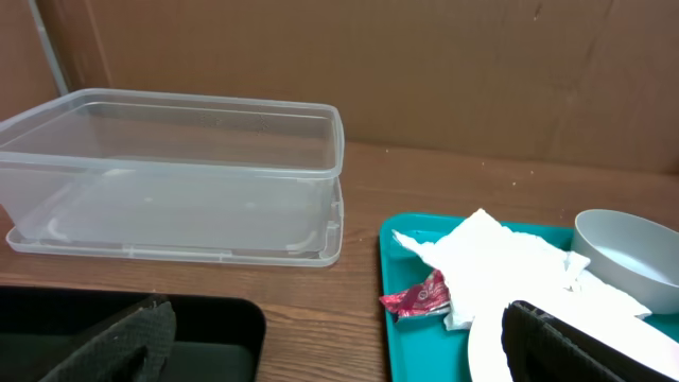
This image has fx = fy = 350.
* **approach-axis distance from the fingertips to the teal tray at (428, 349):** 11.7cm
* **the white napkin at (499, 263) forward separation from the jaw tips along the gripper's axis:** 19.9cm
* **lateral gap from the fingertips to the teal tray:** 6.8cm to the right
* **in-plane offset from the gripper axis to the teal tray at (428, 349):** 6.8cm to the right, then 15.7cm down
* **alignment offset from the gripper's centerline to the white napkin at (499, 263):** 15.4cm to the right, then 13.7cm down
